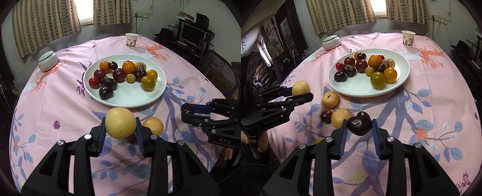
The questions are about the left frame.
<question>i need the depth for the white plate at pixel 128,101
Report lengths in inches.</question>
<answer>9 in</answer>
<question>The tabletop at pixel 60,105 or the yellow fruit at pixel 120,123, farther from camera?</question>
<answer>The tabletop</answer>
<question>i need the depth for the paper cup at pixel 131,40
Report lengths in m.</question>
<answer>0.44 m</answer>
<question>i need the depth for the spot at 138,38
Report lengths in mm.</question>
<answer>593 mm</answer>
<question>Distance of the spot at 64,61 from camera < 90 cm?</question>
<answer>Yes</answer>
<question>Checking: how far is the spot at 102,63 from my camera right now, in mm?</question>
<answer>297 mm</answer>
